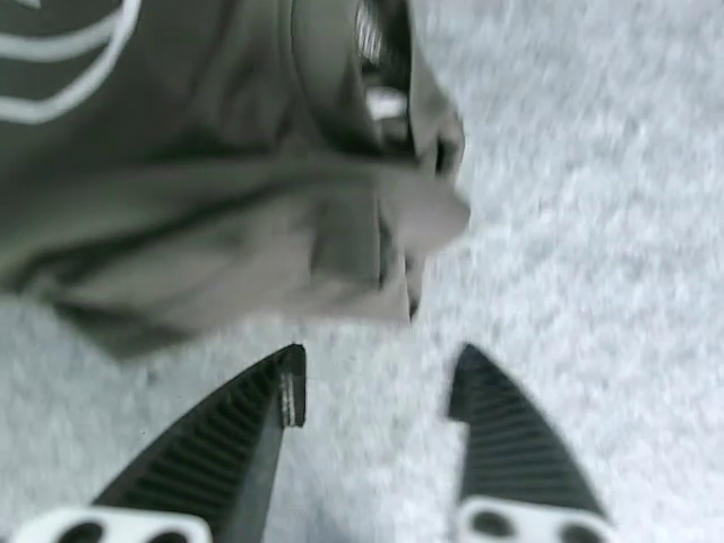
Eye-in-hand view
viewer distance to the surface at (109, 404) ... 9.1in
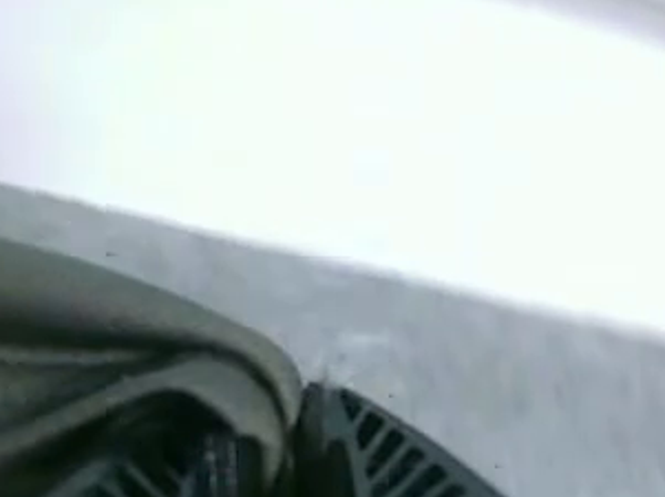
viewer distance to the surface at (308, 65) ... 22.1in
